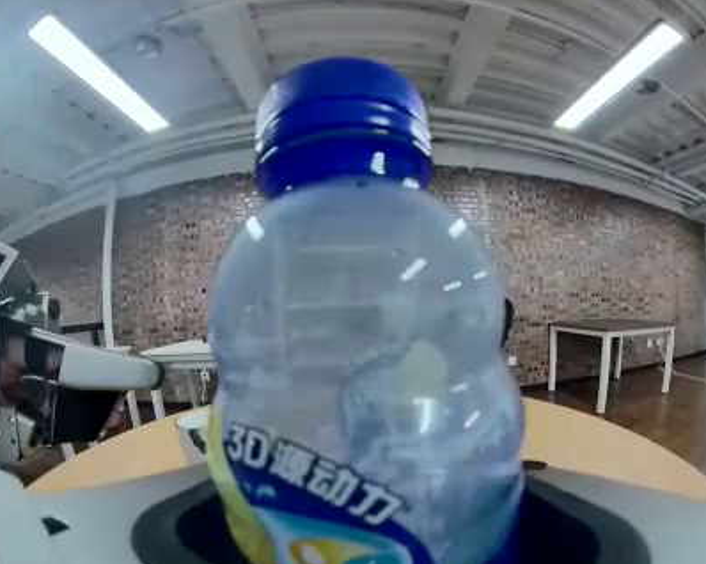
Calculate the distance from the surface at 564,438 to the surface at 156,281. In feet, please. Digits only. 10.7
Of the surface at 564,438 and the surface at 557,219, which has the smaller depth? surface at 564,438
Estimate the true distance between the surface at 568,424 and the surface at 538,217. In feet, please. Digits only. 9.1
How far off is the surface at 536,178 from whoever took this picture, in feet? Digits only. 8.1
